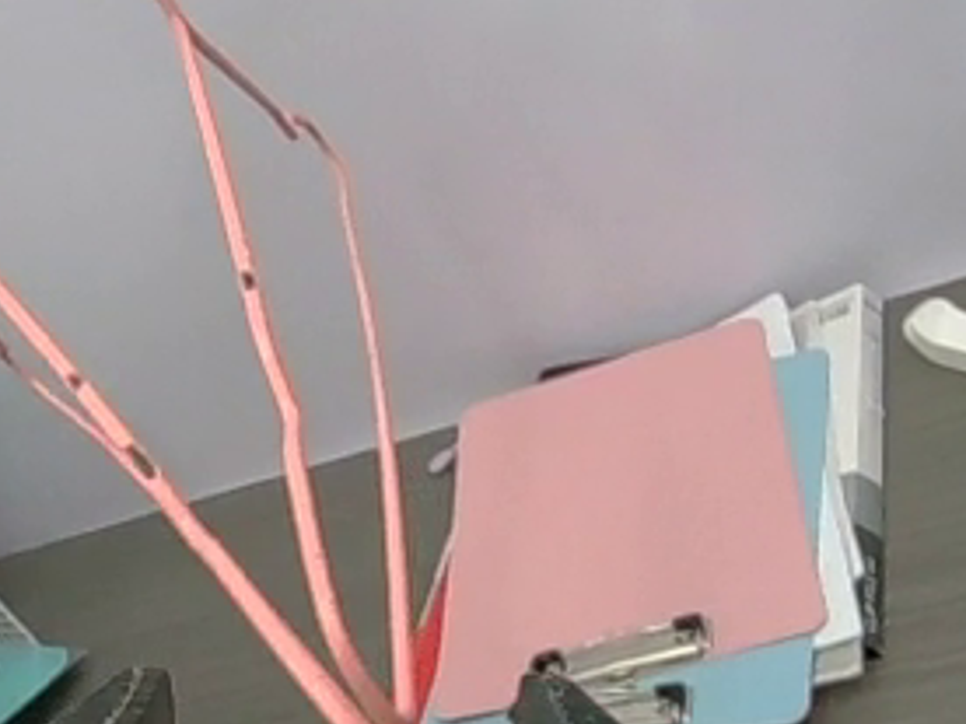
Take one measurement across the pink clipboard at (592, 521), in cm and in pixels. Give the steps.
Real size: about 21.1 cm
Opposite edges: (458, 555), (791, 473)
Size in the image = sqrt((791 - 458)^2 + (555 - 473)^2) = 343 px
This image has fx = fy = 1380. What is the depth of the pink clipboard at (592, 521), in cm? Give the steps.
Depth = focal length * real size / size in the image = 1380 * 21.1 / 343 = 84.9 cm
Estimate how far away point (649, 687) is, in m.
0.715
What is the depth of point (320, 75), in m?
0.891
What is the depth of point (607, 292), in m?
0.960
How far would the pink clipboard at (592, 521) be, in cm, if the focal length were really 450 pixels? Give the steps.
Depth = focal length * real size / size in the image = 450 * 21.1 / 343 = 27.7 cm
